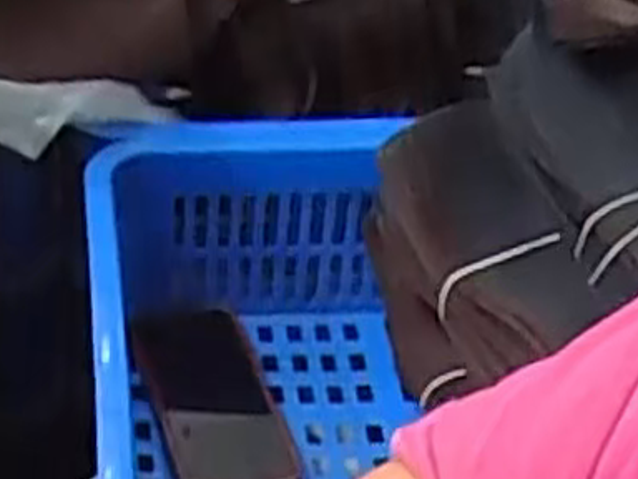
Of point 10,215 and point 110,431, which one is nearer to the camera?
point 110,431

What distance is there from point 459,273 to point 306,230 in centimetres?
17.7

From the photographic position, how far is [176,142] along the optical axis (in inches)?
32.47

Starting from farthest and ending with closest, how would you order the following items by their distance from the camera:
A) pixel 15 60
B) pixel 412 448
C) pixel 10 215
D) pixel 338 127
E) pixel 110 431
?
pixel 15 60
pixel 338 127
pixel 10 215
pixel 110 431
pixel 412 448

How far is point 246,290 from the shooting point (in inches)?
35.46

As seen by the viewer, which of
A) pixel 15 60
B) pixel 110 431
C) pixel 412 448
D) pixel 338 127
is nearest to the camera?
pixel 412 448

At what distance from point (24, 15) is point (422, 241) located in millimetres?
328

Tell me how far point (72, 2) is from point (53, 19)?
0.033 m

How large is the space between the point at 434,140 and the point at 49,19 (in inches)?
11.53

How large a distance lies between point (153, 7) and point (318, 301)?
23.9 centimetres

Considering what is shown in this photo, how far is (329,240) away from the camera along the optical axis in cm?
90.2

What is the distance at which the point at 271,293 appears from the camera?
35.40 inches

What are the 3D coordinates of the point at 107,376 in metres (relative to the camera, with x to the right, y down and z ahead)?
(-0.109, 0.070, 0.616)

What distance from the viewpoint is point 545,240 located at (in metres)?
0.764

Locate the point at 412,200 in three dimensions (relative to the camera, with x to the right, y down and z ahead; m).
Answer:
(0.062, -0.026, 0.813)

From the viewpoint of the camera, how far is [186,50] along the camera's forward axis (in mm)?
908

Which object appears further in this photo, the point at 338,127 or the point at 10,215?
the point at 338,127

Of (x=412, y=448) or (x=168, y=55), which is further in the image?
(x=168, y=55)

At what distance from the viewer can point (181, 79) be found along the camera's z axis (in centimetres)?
96.4

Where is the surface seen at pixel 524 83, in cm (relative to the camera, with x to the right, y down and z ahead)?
(12.6, -9.5, 76.6)

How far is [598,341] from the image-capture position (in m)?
0.332

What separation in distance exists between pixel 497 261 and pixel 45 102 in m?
0.295

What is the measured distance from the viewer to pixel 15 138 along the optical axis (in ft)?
2.581
